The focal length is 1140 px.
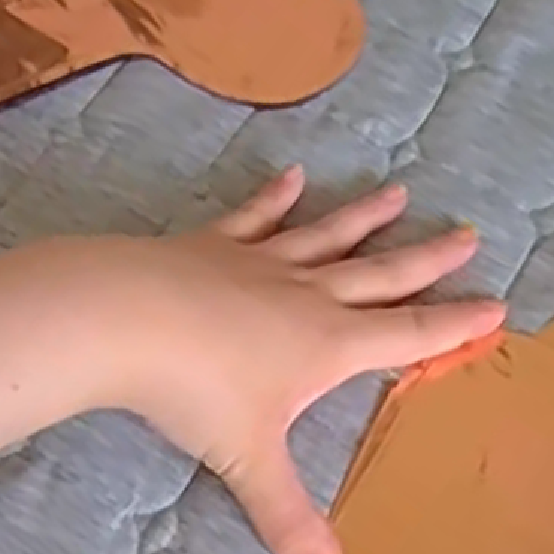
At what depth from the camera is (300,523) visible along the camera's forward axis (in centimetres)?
39.3

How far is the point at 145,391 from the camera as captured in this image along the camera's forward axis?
0.366 meters

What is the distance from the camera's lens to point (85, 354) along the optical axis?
0.349 m

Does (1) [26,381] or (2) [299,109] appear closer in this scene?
(1) [26,381]

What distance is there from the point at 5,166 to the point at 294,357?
6.45 inches

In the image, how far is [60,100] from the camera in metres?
0.500

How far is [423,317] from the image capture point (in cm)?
43.5

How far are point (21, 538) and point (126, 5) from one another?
0.867 feet

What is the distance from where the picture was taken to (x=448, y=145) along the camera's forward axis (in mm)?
500

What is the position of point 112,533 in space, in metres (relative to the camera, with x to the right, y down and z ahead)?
(-0.057, 0.089, 0.399)

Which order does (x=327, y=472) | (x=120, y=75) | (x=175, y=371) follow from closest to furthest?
1. (x=175, y=371)
2. (x=327, y=472)
3. (x=120, y=75)

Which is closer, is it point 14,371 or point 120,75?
point 14,371

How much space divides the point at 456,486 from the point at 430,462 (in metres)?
0.012

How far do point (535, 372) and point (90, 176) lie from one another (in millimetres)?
195

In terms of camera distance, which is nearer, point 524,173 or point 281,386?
point 281,386

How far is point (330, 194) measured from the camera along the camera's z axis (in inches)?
18.90

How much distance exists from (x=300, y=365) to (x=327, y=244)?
2.62 inches

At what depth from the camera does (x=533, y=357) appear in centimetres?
44.9

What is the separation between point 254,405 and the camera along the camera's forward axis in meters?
0.388

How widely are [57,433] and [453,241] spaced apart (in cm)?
17.3

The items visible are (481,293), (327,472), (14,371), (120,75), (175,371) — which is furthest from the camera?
(120,75)

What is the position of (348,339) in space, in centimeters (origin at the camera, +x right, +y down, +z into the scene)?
(2.5, 2.2, 41.1)

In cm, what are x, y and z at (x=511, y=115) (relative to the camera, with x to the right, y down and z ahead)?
(10.3, -7.1, 51.0)
